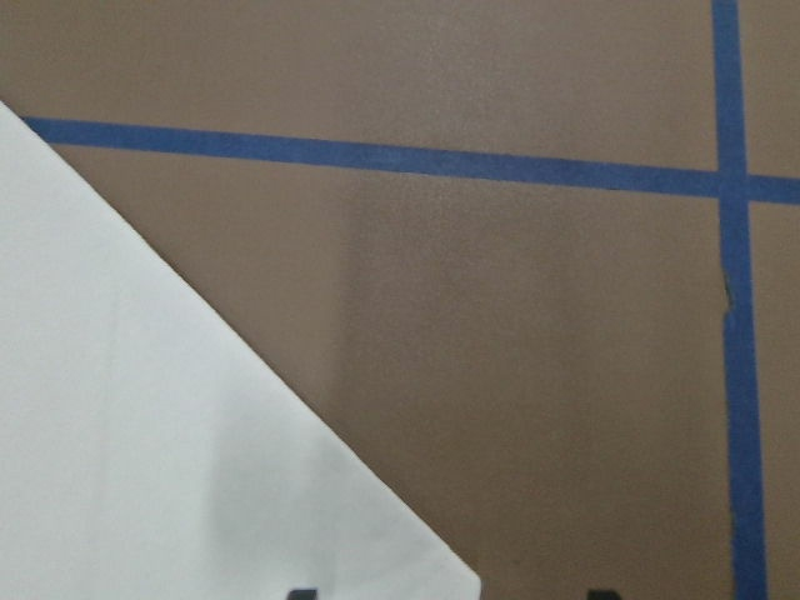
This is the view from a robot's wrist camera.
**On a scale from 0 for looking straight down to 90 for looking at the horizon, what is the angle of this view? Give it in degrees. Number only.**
15

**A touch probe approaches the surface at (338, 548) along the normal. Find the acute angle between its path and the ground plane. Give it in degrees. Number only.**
88

